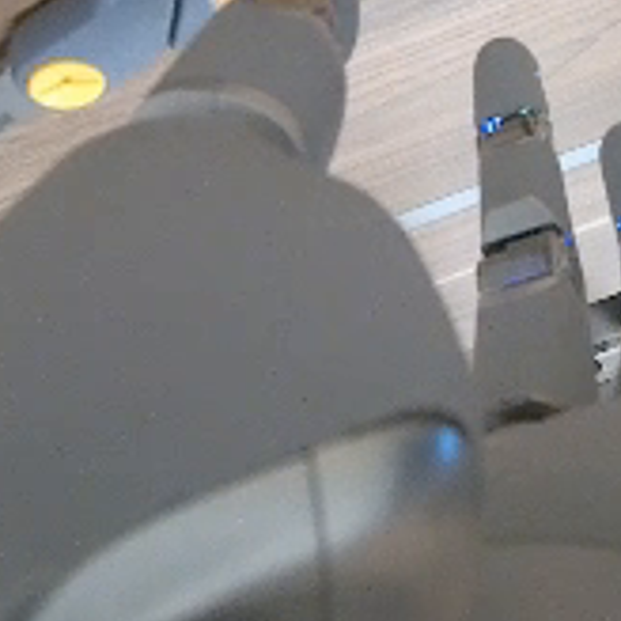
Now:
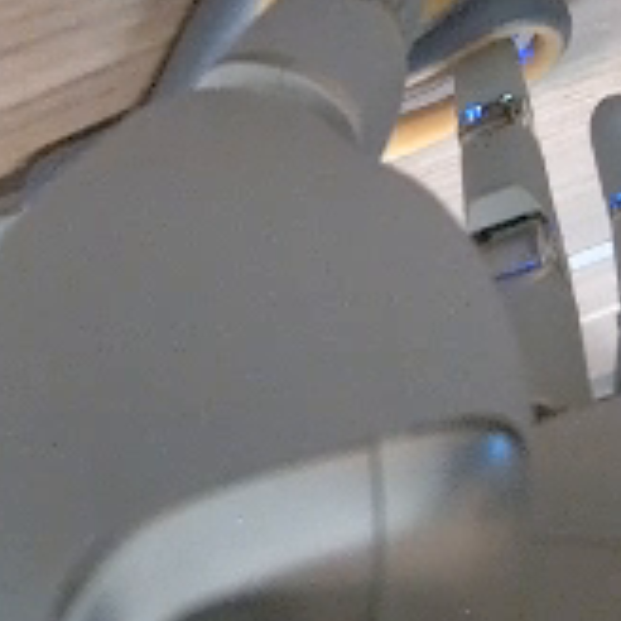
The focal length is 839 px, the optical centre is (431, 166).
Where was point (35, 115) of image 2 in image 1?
out of view
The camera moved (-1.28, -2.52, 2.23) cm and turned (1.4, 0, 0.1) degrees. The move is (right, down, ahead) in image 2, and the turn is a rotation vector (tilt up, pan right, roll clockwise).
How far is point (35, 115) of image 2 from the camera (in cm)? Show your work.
Match in image 1: out of view, so can't triangulate
Depth by eye ≈ 16.3 cm
